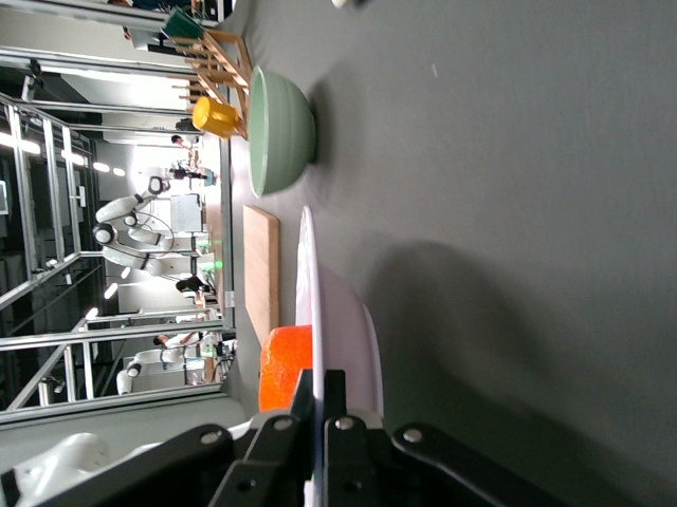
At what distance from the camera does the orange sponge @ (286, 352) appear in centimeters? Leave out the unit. 19.6
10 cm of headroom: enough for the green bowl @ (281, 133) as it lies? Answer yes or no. yes
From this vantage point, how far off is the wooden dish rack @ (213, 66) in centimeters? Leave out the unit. 94.6
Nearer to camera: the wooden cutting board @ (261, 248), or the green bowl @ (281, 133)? green bowl
